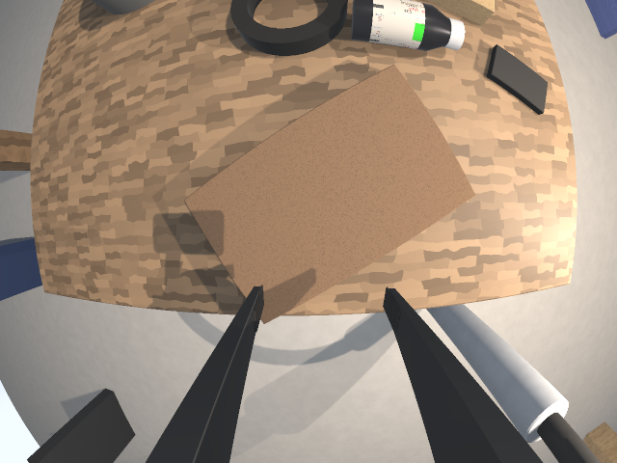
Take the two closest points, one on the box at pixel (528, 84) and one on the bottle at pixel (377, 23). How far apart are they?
42 millimeters
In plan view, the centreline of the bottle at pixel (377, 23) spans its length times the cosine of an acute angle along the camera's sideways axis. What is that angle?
5 degrees
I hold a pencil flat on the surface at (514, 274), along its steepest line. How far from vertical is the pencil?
90 degrees
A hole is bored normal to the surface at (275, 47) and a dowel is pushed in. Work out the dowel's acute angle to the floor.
1 degree
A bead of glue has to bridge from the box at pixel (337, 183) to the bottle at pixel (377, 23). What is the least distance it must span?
22 millimeters
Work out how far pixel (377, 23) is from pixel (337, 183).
138 millimeters
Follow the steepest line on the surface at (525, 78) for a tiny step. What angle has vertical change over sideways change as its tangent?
0 degrees
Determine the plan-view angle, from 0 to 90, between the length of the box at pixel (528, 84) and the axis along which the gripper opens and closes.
21 degrees
